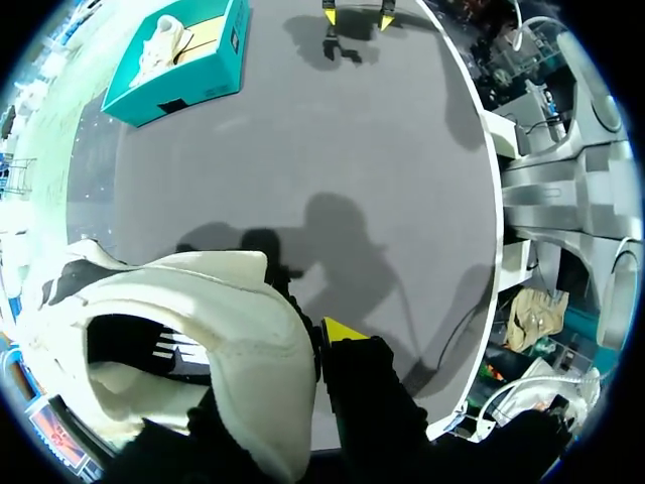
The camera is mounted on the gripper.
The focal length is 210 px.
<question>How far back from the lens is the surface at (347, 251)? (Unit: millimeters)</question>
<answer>393</answer>
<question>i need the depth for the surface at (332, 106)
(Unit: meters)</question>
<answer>0.36</answer>
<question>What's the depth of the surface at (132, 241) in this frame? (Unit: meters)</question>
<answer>0.37</answer>
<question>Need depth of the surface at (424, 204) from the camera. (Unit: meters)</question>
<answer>0.39</answer>
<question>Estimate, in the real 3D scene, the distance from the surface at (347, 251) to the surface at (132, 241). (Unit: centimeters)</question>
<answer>49</answer>
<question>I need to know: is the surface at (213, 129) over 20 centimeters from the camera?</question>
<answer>Yes</answer>
